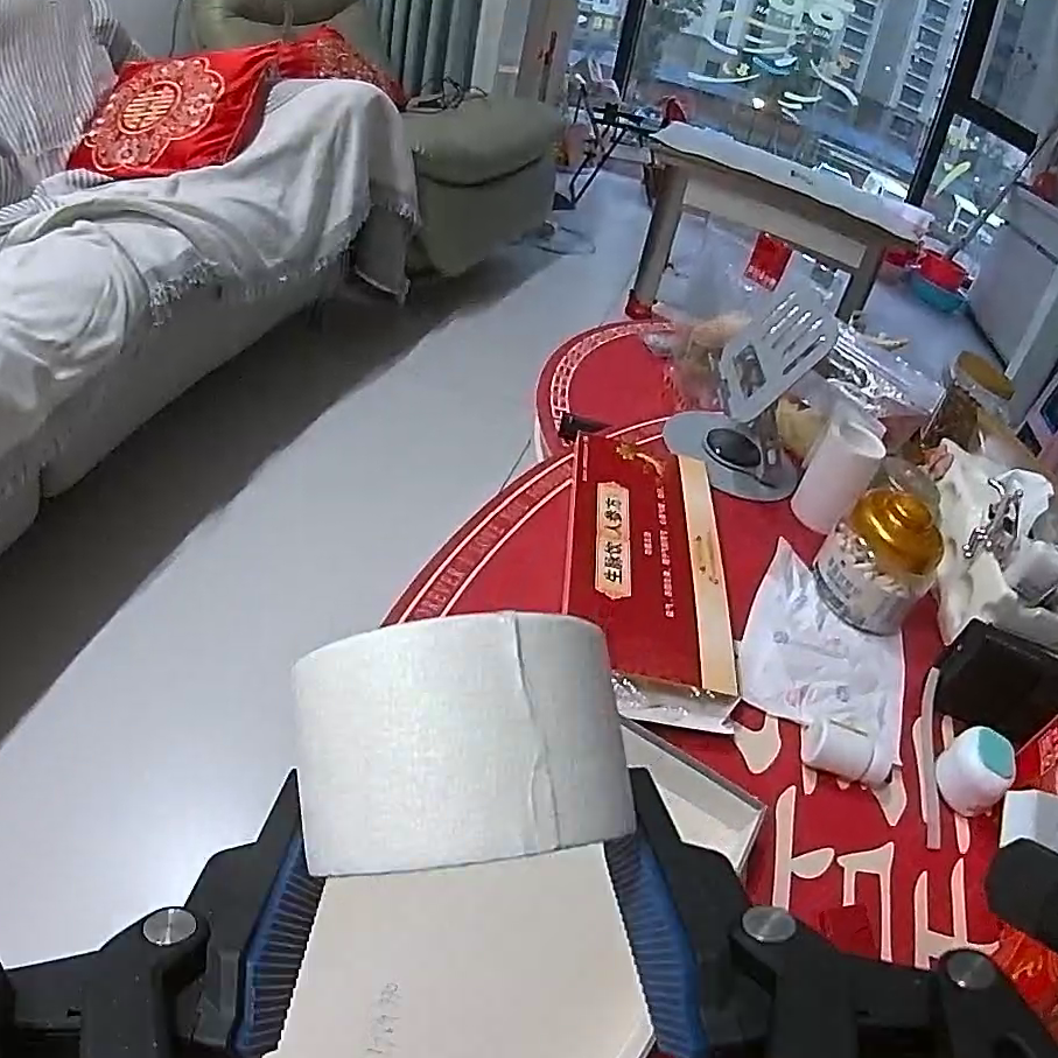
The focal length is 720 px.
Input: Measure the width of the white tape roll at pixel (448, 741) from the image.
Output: 0.029 metres.
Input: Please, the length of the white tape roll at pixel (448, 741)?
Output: 0.042 metres.
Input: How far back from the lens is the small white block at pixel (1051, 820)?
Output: 0.125 metres.
